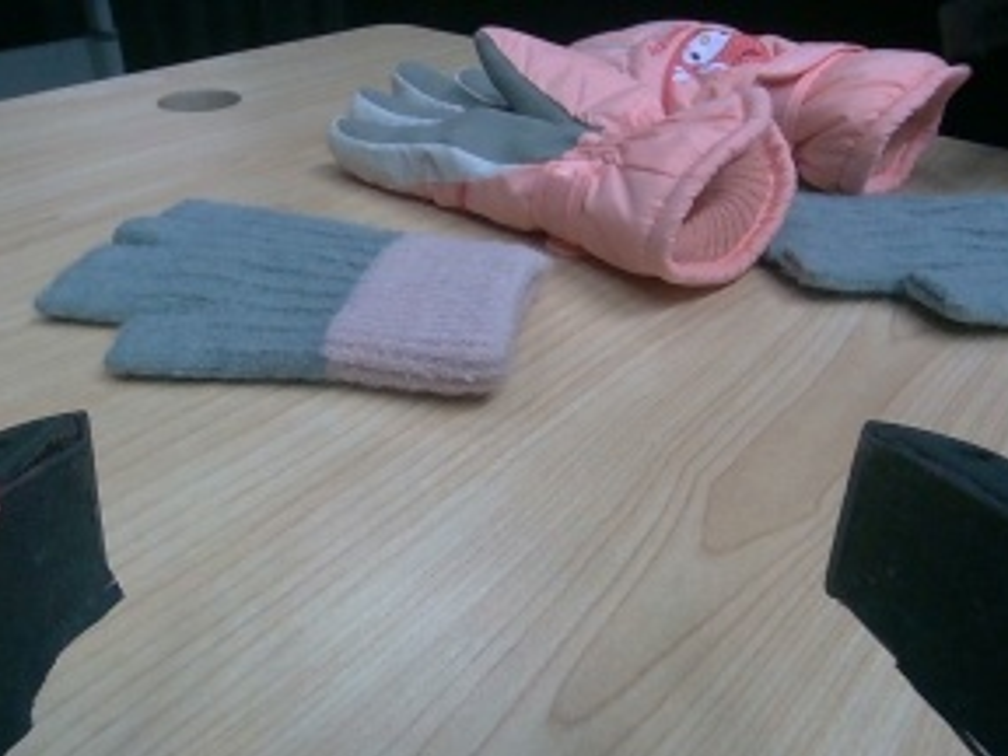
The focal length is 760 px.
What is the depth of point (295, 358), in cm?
21.9
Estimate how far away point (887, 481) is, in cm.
8.3
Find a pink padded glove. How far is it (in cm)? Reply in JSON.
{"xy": [862, 96], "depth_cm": 30.6}
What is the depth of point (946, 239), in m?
0.28
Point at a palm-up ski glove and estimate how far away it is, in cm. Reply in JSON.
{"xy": [656, 187], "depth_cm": 24.4}
